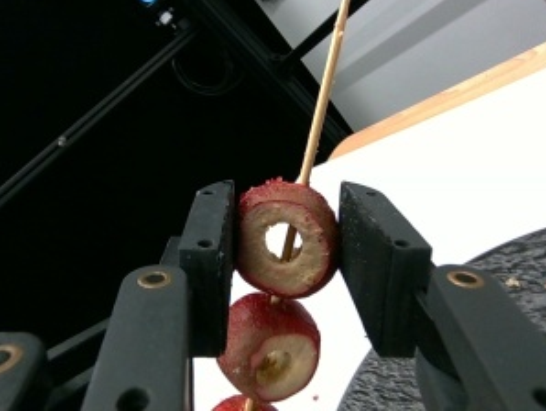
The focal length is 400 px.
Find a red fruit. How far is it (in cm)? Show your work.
Pixel: (281, 202)
Edge pixels: (286, 296), (289, 182)
Size in the image = √((289 - 286)² + (296 - 182)²) = 114 px
Real size ≈ 2.6 cm
Distance = focal length · real size / size in the image = 400 · 2.6 / 114 = 9.1 cm
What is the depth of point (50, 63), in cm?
119.0
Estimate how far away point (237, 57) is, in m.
1.434
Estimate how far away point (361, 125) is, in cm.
175.6
